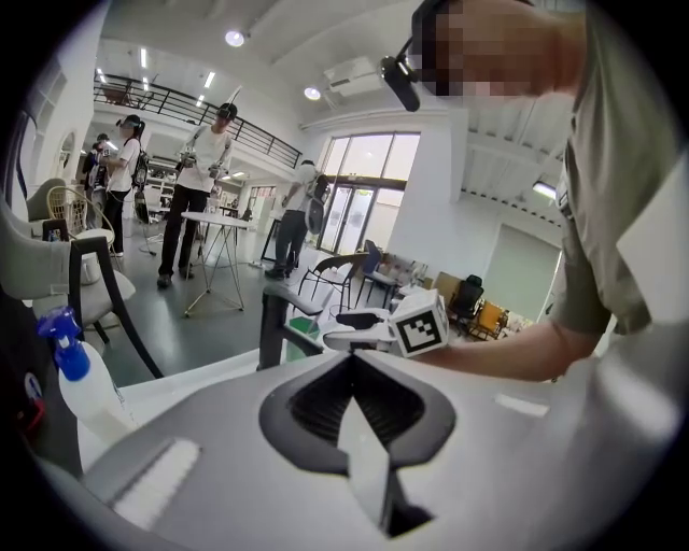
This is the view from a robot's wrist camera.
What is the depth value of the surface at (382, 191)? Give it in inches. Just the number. 168.3
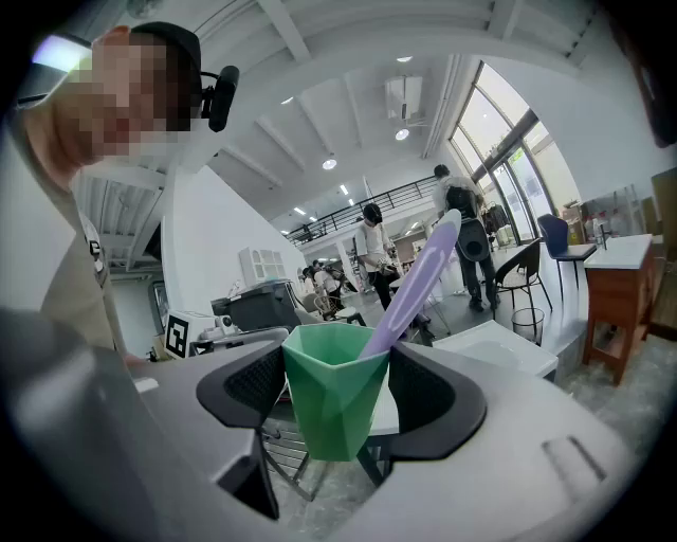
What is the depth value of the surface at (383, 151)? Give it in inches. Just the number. 227.4
